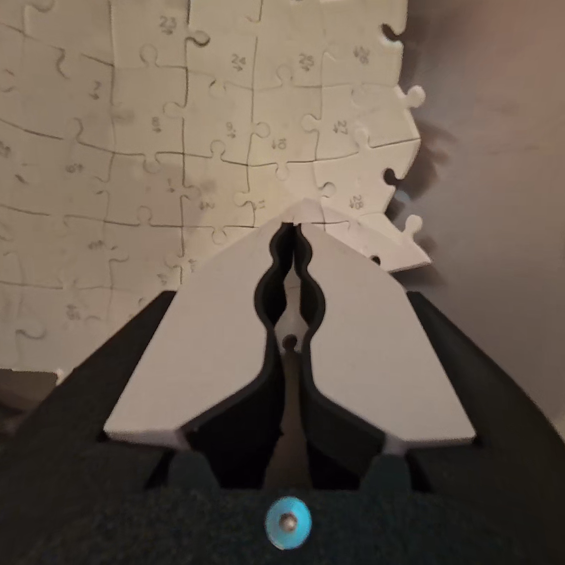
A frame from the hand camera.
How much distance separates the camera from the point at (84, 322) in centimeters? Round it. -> about 12 centimeters
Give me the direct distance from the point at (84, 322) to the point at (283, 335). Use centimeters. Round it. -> about 7 centimeters
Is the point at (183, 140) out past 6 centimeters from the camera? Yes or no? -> yes
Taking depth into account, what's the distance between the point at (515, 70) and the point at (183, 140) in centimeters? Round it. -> about 11 centimeters
